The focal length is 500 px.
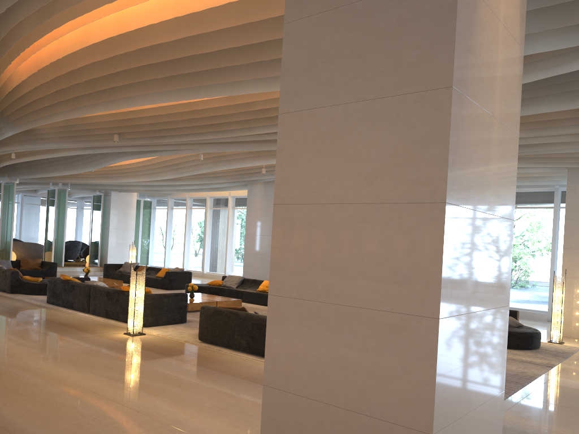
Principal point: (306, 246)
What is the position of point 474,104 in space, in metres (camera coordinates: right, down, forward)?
(0.99, -0.83, 2.95)

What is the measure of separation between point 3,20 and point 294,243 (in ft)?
15.7

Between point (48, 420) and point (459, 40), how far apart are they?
426 cm

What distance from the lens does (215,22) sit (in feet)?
17.4

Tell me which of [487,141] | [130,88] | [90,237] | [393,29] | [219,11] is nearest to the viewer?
[393,29]

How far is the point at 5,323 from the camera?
850 centimetres

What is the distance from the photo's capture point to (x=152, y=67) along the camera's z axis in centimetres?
654

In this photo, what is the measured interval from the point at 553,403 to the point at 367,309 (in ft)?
12.6

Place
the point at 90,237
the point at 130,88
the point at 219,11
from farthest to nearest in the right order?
the point at 90,237 > the point at 130,88 > the point at 219,11

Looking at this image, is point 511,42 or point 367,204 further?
point 511,42

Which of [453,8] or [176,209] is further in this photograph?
[176,209]

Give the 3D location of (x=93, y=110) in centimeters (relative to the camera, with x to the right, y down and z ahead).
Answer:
(-339, -215, 795)

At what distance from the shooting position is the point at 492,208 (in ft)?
10.8

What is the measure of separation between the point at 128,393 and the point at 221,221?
16.5 meters

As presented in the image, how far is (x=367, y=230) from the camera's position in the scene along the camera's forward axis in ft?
9.80

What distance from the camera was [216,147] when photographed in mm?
10282

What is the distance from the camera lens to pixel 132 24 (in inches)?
222

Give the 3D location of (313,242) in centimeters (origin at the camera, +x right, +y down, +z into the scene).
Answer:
(4, -2, 324)

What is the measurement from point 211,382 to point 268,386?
2.46 meters

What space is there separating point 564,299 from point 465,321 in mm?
7955

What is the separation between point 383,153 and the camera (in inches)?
116

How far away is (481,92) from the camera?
9.95 feet

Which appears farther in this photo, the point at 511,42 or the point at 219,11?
the point at 219,11
